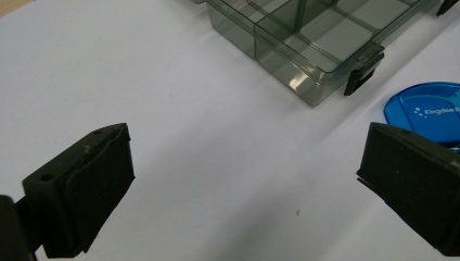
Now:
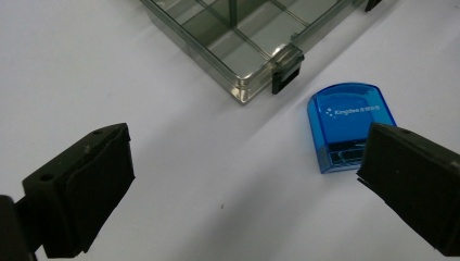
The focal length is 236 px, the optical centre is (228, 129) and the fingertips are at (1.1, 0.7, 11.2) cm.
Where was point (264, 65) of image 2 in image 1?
[344, 61]
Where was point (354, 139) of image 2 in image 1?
[454, 140]
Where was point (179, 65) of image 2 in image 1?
[242, 68]
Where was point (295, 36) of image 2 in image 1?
[374, 35]
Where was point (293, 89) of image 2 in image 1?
[365, 92]
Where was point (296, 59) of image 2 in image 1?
[377, 56]
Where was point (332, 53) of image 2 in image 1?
[404, 57]
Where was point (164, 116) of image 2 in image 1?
[227, 117]
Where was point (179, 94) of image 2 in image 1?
[243, 95]
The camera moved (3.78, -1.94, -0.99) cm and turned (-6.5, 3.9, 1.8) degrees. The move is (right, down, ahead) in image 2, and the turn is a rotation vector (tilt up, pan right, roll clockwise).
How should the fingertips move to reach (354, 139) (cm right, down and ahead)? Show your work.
Same point in image 1: (454, 140)
Lens distortion: small
Corrected for the turn = (454, 140) rotated by (6.5, -3.9, -1.8) degrees = (425, 107)
Disparity in x = 425 - 354 = 71 px
Pixels from centre = 425 - 228 = 197 px
Depth = (focal length × move right - pixels from centre × move ahead) / disparity = (236 × 3.78 - 197 × (-0.99)) / 71 = (892.08 - (-195.03)) / 71 = 1087.11 / 71 = 15.3 cm
Right of the camera = (x - centre x) × depth / focal length = (354 - 228) × 15.3 / 236 = 8.2 cm
Down from the camera = (y - centre y) × depth / focal length = (139 - 129) × 15.3 / 236 = 0.6 cm
From the fingertips = (right, down, depth) - fingertips = (8.2, 0.6, 15.3) - (1.1, 0.7, 11.2) = (7.1, -0.1, 4.1) cm
Would closing now pinch that exact spot? no
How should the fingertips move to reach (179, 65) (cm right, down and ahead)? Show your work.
Same point in image 1: (242, 68)
Lens distortion: small
Corrected for the turn = (242, 68) rotated by (6.5, -3.9, -1.8) degrees = (224, 38)
Disparity in x = 224 - 179 = 45 px
Pixels from centre = 224 - 228 = -4 px
Depth = (focal length × move right - pixels from centre × move ahead) / disparity = (236 × 3.78 - (-4) × (-0.99)) / 45 = (892.08 - 3.96) / 45 = 888.12 / 45 = 19.7 cm
Right of the camera = (x - centre x) × depth / focal length = (179 - 228) × 19.7 / 236 = -4.1 cm
Down from the camera = (y - centre y) × depth / focal length = (65 - 129) × 19.7 / 236 = -5.3 cm
From the fingertips = (right, down, depth) - fingertips = (-4.1, -5.3, 19.7) - (1.1, 0.7, 11.2) = (-5.2, -6.0, 8.5) cm
Would closing now pinch that exact spot? no
